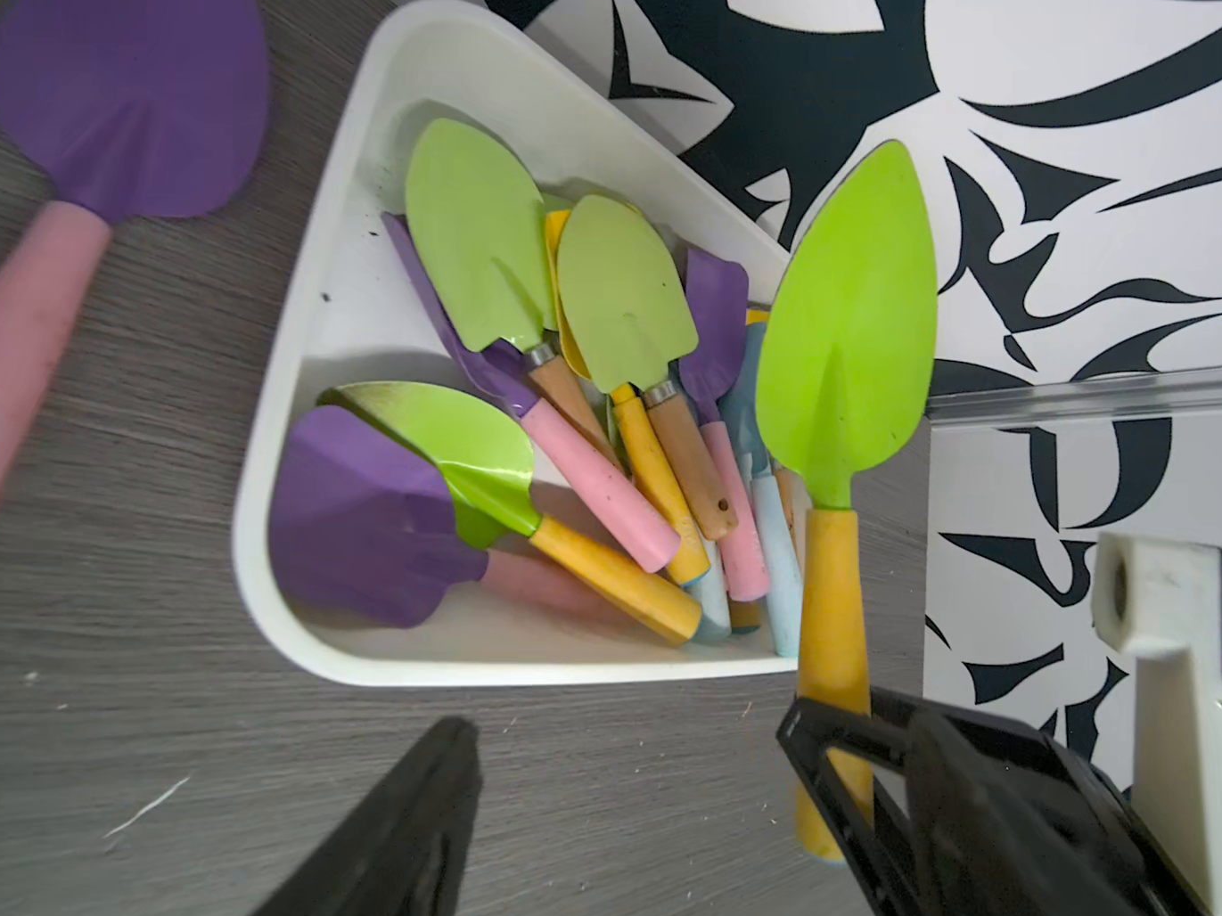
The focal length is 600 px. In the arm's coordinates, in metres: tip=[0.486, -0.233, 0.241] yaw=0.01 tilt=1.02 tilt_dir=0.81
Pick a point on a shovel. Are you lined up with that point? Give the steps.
Shovel: pixel (848, 351)
Spot straight below the gripper: (340, 648)
Error right in the picture ~ 0.102 m
Error up in the picture ~ 0.087 m
Picture right, in the arm's axes = (cos(yaw), sin(yaw)) = (cos(0.01), sin(0.01)) = (1.000, 0.010)
Picture up, in the arm's axes = (-sin(yaw), cos(yaw)) = (-0.010, 1.000)
Move = error right * picture right + error up * picture up = 0.102 * (1.000, 0.010) + 0.087 * (-0.010, 1.000) = (0.101, 0.088) m
Target = tip + move = (0.486, -0.233) + (0.101, 0.088) = (0.587, -0.145) m
Distance to move = sqrt(0.101**2 + 0.088**2) = 0.134 m
Lined up (within 0.02 m)? 0.134 >= 0.02, so no
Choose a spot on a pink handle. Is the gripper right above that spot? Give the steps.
Pink handle: pixel (598, 481)
Spot straight below the gripper: (340, 648)
Error right in the picture ~ 0.116 m
Error up in the picture ~ 0.057 m
Picture right, in the arm's axes = (cos(yaw), sin(yaw)) = (cos(0.01), sin(0.01)) = (1.000, 0.010)
Picture up, in the arm's axes = (-sin(yaw), cos(yaw)) = (-0.010, 1.000)
Move = error right * picture right + error up * picture up = 0.116 * (1.000, 0.010) + 0.057 * (-0.010, 1.000) = (0.115, 0.058) m
Target = tip + move = (0.486, -0.233) + (0.115, 0.058) = (0.601, -0.175) m
Distance to move = sqrt(0.115**2 + 0.058**2) = 0.129 m
Lined up (within 0.02 m)? 0.129 >= 0.02, so no
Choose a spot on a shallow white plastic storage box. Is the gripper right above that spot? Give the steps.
Shallow white plastic storage box: pixel (449, 61)
Spot straight below the gripper: (340, 648)
Error right in the picture ~ 0.024 m
Error up in the picture ~ 0.216 m
Picture right, in the arm's axes = (cos(yaw), sin(yaw)) = (cos(0.01), sin(0.01)) = (1.000, 0.010)
Picture up, in the arm's axes = (-sin(yaw), cos(yaw)) = (-0.010, 1.000)
Move = error right * picture right + error up * picture up = 0.024 * (1.000, 0.010) + 0.216 * (-0.010, 1.000) = (0.022, 0.216) m
Target = tip + move = (0.486, -0.233) + (0.022, 0.216) = (0.508, -0.017) m
Distance to move = sqrt(0.022**2 + 0.216**2) = 0.217 m
Lined up (within 0.02 m)? 0.217 >= 0.02, so no
